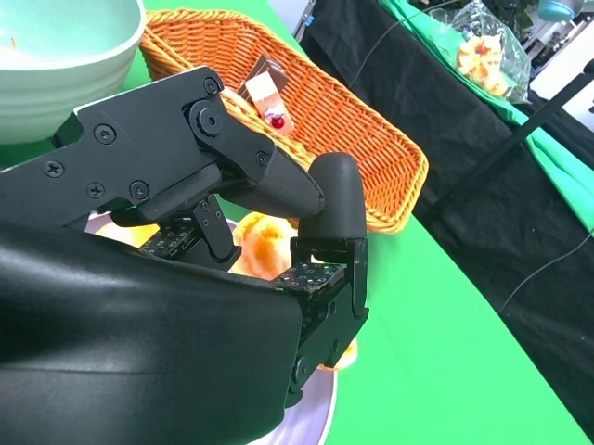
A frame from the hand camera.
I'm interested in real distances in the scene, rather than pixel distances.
Question: Report the point-to-point distance between the spot at pixel (x=382, y=328) and the spot at pixel (x=515, y=125). Round it. Write numbers in words.
Answer: Sixty-six centimetres

Question: Figure out the depth difference between the spot at pixel (x=382, y=328) and the closer spot at pixel (x=118, y=400)
Round it. Write numbers in words.
Answer: Twenty-six centimetres

Question: I need to know if the spot at pixel (x=522, y=412) is closer than 50 centimetres to the camera. Answer yes or no.
Answer: Yes

Question: Give an estimate of the distance between the spot at pixel (x=522, y=412) and the spot at pixel (x=118, y=400). Round it. Write numbers in words.
Answer: Forty centimetres

Question: Between the spot at pixel (x=47, y=197) and the spot at pixel (x=526, y=167), how much farther out is the latter? Round it. Write numbers in words.
Answer: Sixty-six centimetres

